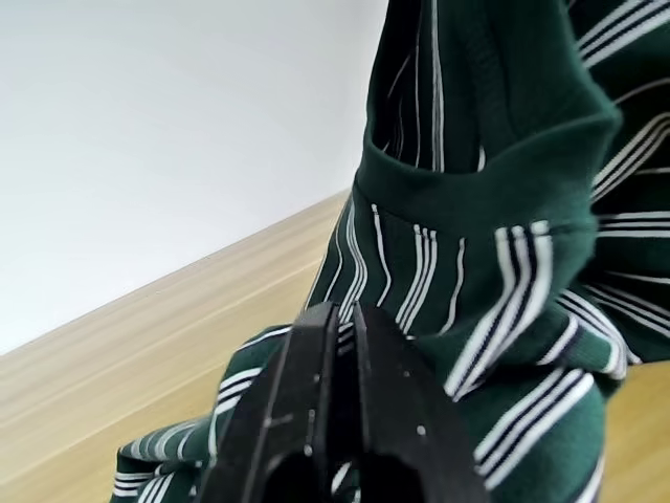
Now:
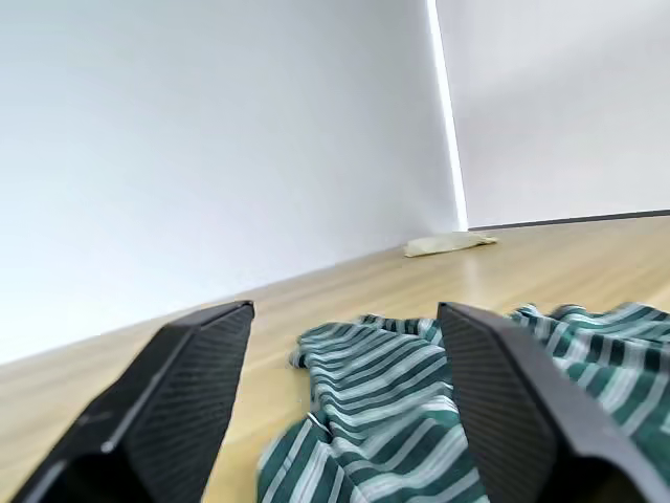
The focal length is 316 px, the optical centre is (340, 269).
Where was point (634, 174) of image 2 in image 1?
out of view
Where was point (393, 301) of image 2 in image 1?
hidden
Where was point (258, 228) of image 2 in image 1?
[261, 153]
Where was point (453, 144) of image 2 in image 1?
out of view
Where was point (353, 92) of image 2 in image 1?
out of view
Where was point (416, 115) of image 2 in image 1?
out of view
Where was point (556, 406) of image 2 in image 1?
on the gripper
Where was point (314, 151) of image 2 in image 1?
[311, 30]
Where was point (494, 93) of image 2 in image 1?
out of view
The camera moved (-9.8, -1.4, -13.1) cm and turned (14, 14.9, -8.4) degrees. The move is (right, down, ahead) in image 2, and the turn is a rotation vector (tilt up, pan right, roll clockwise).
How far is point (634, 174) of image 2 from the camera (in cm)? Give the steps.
Same point in image 1: out of view, so can't triangulate
Depth ≈ 74.2 cm
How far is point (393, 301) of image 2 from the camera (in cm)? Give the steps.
Same point in image 1: hidden, so can't triangulate
Depth ≈ 47.9 cm
